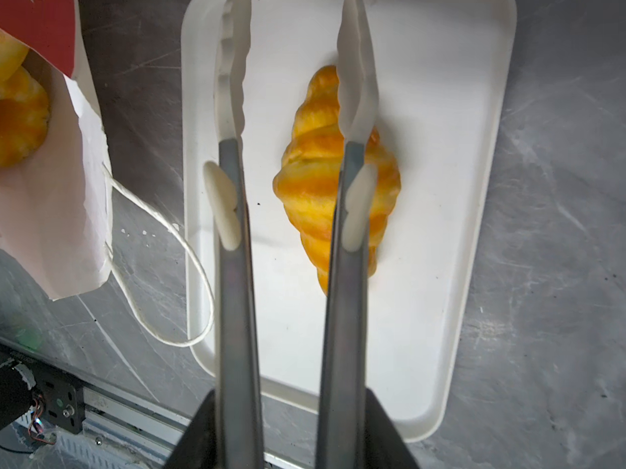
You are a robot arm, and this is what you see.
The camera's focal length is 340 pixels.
Operator: does the point at 320,416 exceed 50 mm in distance from the camera
Robot: yes
Operator: does the point at 522,385 exceed 400 mm in distance from the camera
Robot: no
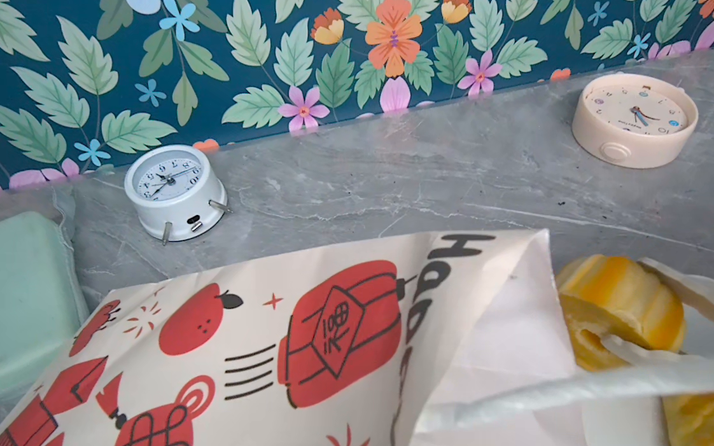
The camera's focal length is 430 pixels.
Operator: does the point at 662,401 exceed 600 mm in distance from the camera
Robot: no
Operator: does the point at 417,178 exceed 970 mm in distance from the camera
Robot: no
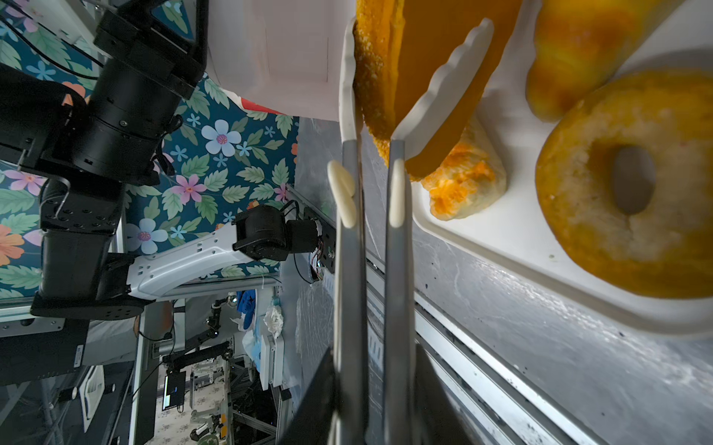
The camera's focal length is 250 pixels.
Operator: does the point at 572,171 exceed 70 mm in distance from the camera
Robot: yes
Operator: does the point at 630,246 exceed 170 mm in distance from the camera
Robot: no
